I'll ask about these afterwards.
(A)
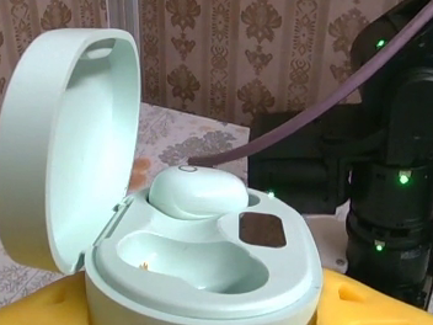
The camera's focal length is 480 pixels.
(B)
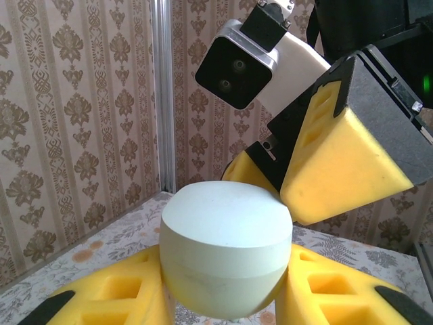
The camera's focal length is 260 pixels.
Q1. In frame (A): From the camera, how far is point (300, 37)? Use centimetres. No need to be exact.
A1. 73 centimetres

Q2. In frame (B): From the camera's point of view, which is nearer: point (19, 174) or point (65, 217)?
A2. point (19, 174)

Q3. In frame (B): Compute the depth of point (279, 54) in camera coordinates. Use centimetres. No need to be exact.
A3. 16 centimetres

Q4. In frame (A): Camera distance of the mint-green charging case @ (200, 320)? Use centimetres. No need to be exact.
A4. 7 centimetres

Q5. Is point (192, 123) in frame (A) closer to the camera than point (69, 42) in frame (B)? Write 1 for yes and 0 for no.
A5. 0

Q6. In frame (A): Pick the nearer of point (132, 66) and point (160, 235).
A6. point (160, 235)

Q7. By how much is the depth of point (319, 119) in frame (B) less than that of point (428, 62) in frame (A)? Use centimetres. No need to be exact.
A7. 16 centimetres

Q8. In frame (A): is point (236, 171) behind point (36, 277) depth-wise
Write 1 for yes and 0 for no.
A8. 1

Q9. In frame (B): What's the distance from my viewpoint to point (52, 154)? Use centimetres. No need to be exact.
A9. 56 centimetres

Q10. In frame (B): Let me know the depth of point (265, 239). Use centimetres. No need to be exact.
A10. 7 centimetres

